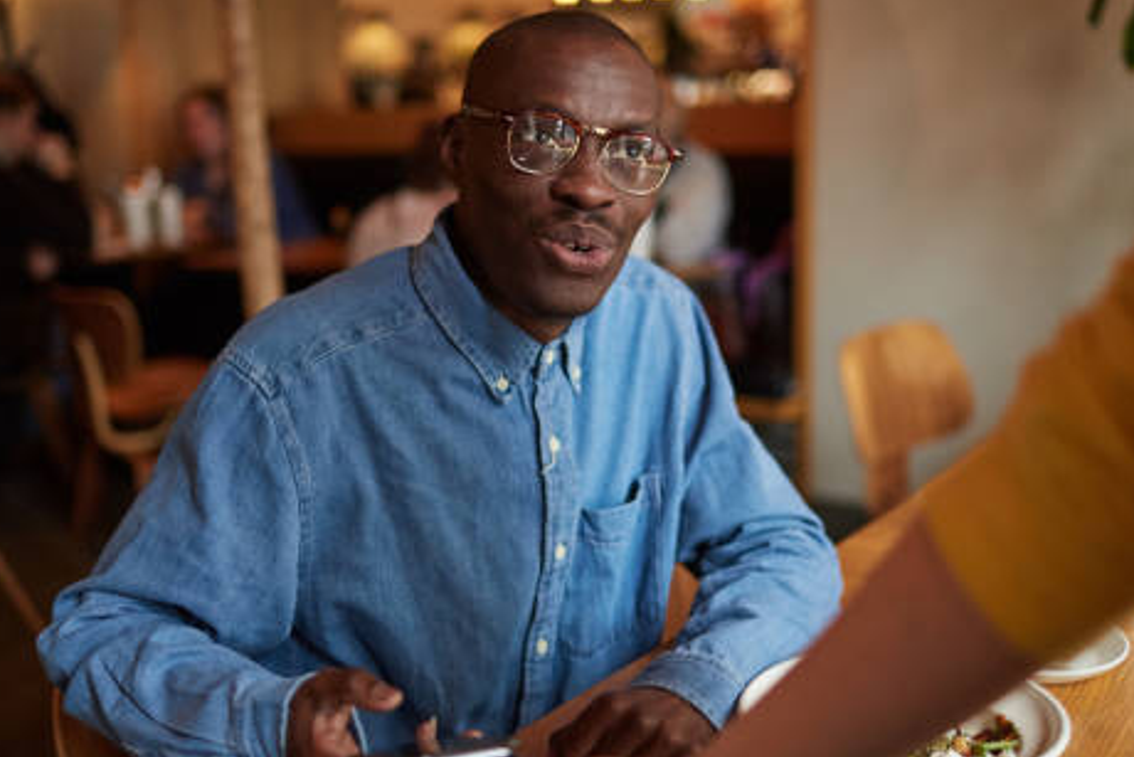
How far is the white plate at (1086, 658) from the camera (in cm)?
123.0
